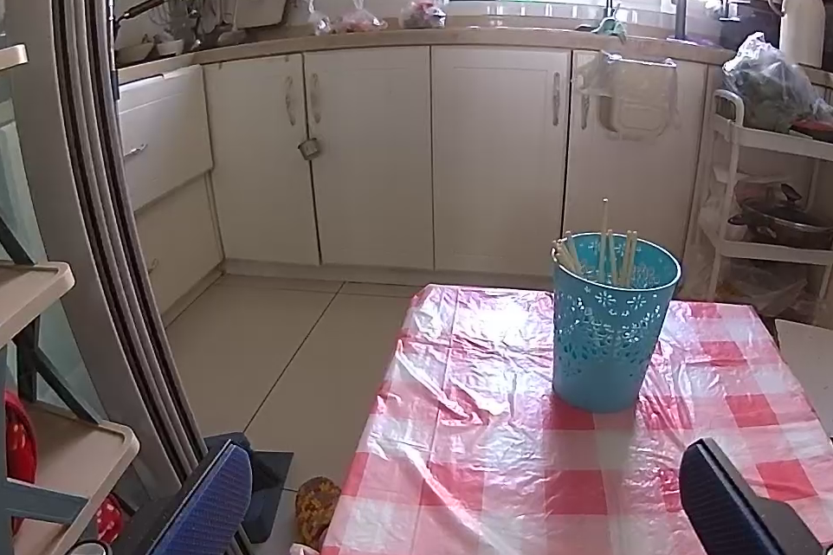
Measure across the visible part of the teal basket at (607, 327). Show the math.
Actual span ~ 10.9 cm
Edge pixels: (554, 326), (661, 326)
Span in pixels = 661 - 554 = 107 px
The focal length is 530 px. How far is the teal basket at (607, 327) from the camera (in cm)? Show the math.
Distance from the camera = focal length * actual span / span in pixels = 530 * 10.9 / 107 = 54.0 cm
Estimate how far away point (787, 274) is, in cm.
128.8
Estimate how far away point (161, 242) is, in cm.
136.0
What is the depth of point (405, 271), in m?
1.666
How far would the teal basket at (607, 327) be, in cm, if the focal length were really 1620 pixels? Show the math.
Distance from the camera = focal length * actual span / span in pixels = 1620 * 10.9 / 107 = 165.0 cm
